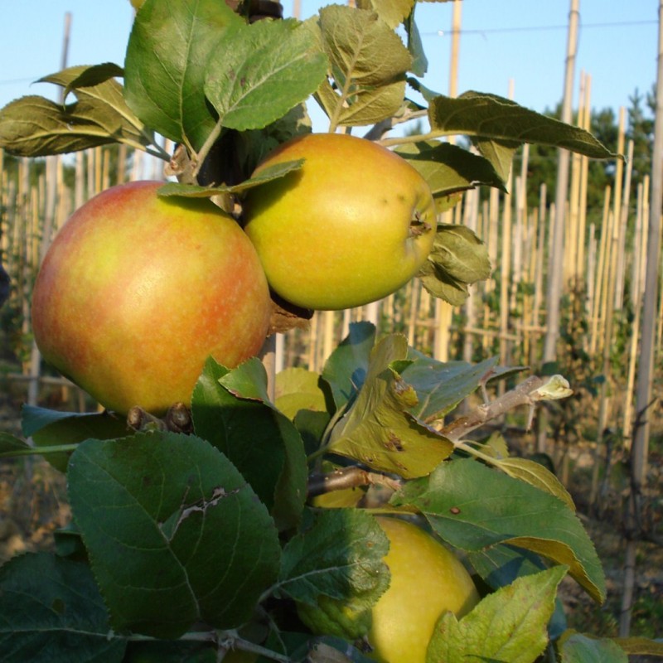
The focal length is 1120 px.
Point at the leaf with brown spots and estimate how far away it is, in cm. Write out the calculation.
Location: (389, 421)
Edges: (374, 348), (402, 476)
Size in pixels = sqrt((402 - 374)^2 + (476 - 348)^2) = 131 px
Physical size: about 4.6 cm
Distance = focal length * physical size / size in pixels = 1120 * 4.6 / 131 = 39.3 cm
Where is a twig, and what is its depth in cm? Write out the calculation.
Location: (507, 404)
Edges: (442, 433), (565, 380)
Size in pixels = sqrt((565 - 442)^2 + (433 - 380)^2) = 134 px
Physical size: about 4.9 cm
Distance = focal length * physical size / size in pixels = 1120 * 4.9 / 134 = 41.0 cm
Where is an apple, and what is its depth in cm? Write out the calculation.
Location: (148, 296)
Edges: (34, 332), (259, 263)
Size in pixels = sqrt((259 - 34)^2 + (332 - 263)^2) = 235 px
Physical size: about 8.2 cm
Distance = focal length * physical size / size in pixels = 1120 * 8.2 / 235 = 39.1 cm
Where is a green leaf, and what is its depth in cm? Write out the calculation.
Location: (171, 533)
Edges: (84, 442), (250, 616)
Size in pixels = sqrt((250 - 84)^2 + (616 - 442)^2) = 240 px
Physical size: about 7.4 cm
Distance = focal length * physical size / size in pixels = 1120 * 7.4 / 240 = 34.5 cm
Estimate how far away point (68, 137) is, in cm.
45.6
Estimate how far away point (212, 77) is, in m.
0.389
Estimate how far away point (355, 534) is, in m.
0.373
